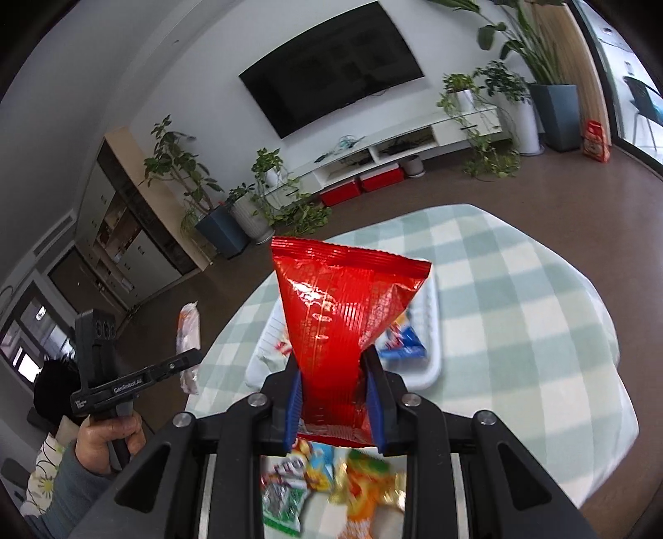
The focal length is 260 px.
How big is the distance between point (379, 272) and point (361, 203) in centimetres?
198.1

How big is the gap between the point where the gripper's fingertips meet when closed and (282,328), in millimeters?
323

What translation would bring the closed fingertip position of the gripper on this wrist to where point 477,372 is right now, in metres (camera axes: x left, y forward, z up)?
(-0.154, 0.098, -0.054)

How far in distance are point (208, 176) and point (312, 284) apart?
2.817 metres

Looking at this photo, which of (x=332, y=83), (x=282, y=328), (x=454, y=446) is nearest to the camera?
(x=454, y=446)

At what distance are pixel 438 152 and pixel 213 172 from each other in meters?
2.239

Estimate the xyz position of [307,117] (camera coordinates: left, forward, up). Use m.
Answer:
(0.210, 1.827, 1.467)

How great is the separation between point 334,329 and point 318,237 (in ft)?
5.982

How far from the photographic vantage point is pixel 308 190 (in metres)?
2.038

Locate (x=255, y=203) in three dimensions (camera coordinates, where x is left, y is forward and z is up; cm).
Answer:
(72.3, 221.5, 79.5)

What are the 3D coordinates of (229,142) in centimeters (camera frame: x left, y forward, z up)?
(101.8, 206.6, 144.3)

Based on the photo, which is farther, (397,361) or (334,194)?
(334,194)

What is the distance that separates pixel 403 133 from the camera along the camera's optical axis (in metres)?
1.560

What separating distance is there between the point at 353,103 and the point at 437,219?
185.0 centimetres

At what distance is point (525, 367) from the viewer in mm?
198

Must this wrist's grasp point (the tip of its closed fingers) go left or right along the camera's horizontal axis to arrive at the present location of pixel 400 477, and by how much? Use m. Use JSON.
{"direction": "right", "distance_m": 0.060}

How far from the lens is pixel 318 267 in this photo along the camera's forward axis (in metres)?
0.114

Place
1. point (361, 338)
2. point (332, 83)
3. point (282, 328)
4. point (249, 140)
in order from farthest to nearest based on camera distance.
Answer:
point (249, 140)
point (332, 83)
point (282, 328)
point (361, 338)

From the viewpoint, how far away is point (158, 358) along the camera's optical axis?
6.425 ft

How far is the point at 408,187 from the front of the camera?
1.793 metres

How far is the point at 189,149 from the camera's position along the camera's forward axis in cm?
216.1

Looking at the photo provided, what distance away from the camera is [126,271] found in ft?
11.328

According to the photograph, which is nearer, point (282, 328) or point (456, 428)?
point (456, 428)

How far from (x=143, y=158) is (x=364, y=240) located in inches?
130.13

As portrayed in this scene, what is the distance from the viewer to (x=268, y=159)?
6.519 ft

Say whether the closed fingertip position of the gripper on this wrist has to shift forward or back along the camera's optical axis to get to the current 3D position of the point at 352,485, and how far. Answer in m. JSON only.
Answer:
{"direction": "forward", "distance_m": 0.026}

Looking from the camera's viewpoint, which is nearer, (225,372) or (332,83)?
(225,372)
